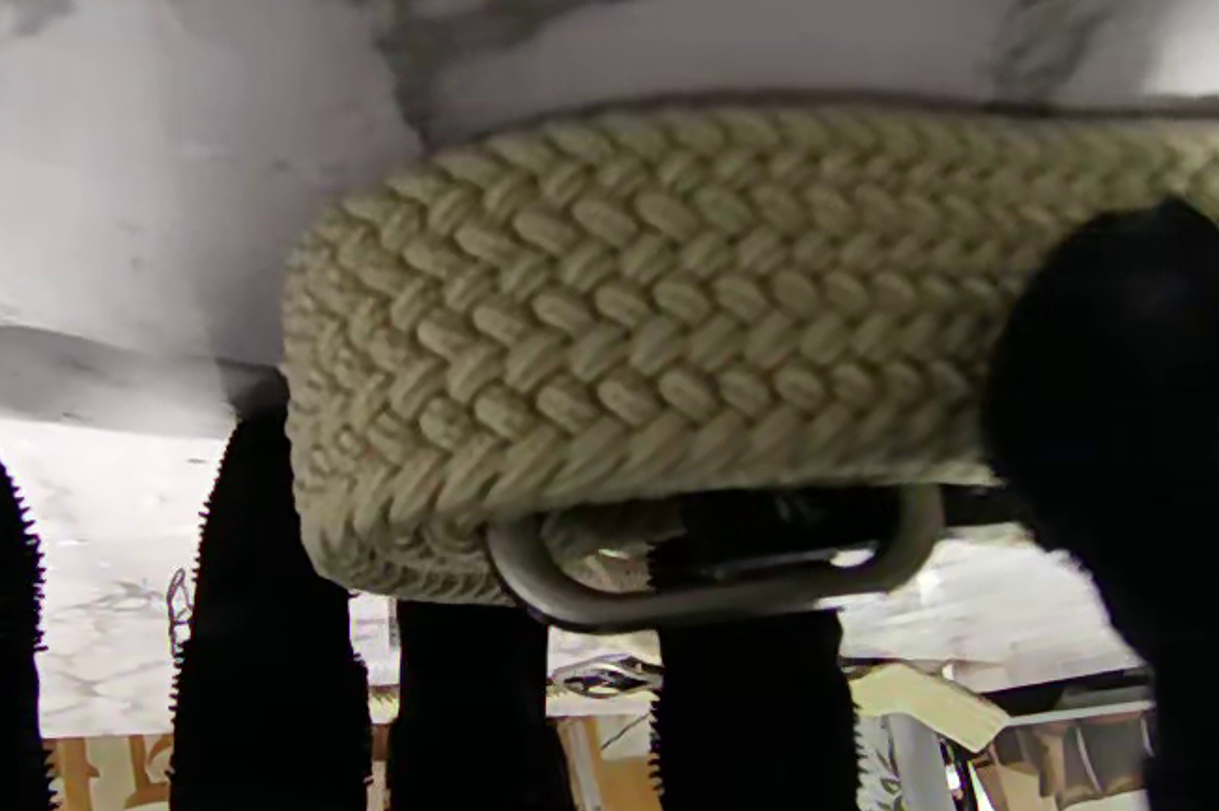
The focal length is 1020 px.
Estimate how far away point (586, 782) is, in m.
1.022
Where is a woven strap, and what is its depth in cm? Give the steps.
Position in the image: (651, 305)
Endpoints: (854, 103), (910, 480)
Size in pixels = √((910 - 854)² + (480 - 103)²) = 381 px
Real size ≈ 3.2 cm
Depth = focal length · real size / size in pixels = 1020 · 3.2 / 381 = 8.6 cm
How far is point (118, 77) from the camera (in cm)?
8.0
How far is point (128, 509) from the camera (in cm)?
17.7
